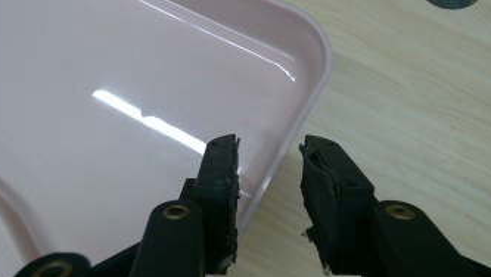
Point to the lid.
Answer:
[80,97]

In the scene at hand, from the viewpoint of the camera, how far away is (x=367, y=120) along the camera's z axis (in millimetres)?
221

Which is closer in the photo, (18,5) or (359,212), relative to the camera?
(359,212)

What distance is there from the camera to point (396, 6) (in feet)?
0.784

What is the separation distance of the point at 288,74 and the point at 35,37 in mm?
190

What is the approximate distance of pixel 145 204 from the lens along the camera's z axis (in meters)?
0.214

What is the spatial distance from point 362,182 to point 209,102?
167 mm

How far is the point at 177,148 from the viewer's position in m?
0.219

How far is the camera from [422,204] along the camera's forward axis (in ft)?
0.674

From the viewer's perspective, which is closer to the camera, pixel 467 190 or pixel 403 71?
pixel 467 190

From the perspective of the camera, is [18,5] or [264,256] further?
[18,5]

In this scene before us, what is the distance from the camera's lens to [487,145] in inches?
8.31

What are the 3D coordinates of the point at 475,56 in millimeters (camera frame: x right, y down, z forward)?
(162, -58, 226)

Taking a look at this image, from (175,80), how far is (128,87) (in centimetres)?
3.4

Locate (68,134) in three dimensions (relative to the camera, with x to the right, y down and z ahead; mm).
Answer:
(-127, -3, 227)

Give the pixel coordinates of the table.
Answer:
[434, 112]

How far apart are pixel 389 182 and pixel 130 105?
7.28 inches

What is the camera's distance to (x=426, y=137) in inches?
8.47

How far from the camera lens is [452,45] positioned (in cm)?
22.9
